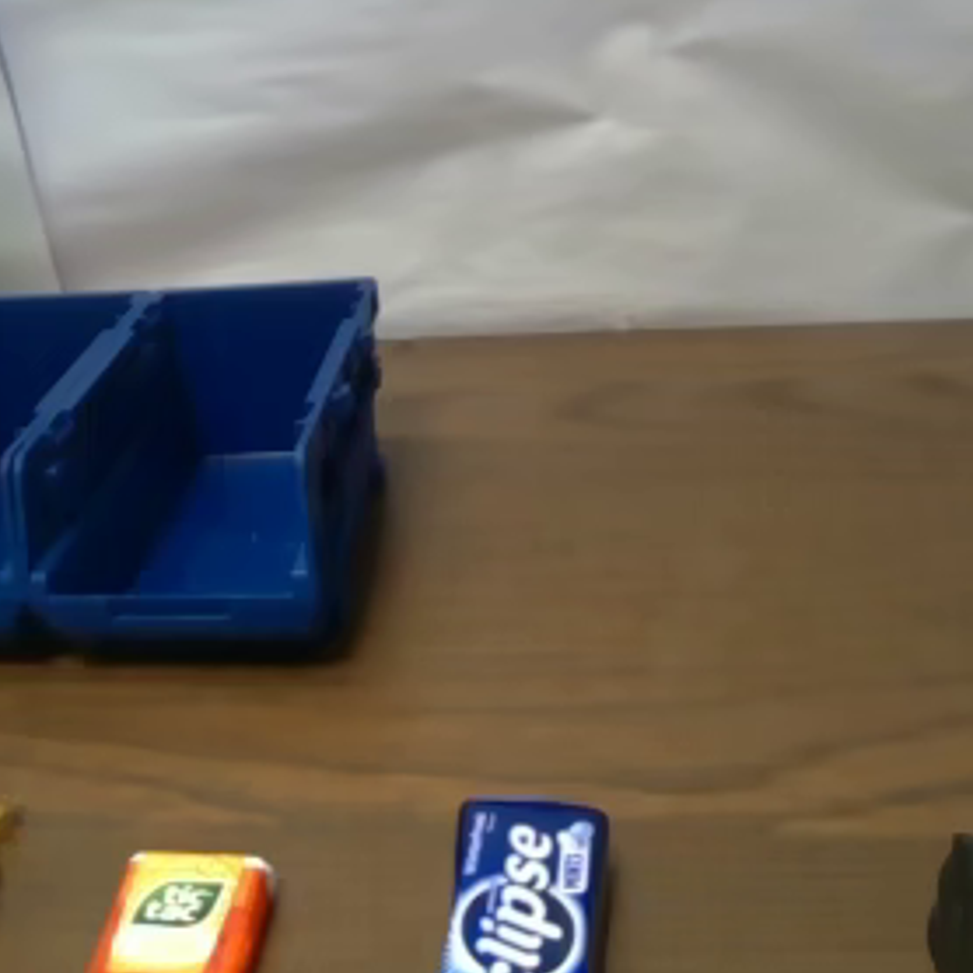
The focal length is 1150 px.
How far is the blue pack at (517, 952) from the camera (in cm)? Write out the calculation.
Physical size: about 3.5 cm
Endpoints: (446, 948), (600, 957)
Size in the image = sqrt((600 - 446)^2 + (957 - 948)^2) = 154 px
Depth = focal length * physical size / size in the image = 1150 * 3.5 / 154 = 26.1 cm
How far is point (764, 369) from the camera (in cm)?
56.0
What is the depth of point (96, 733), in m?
0.37
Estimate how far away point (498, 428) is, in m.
0.53
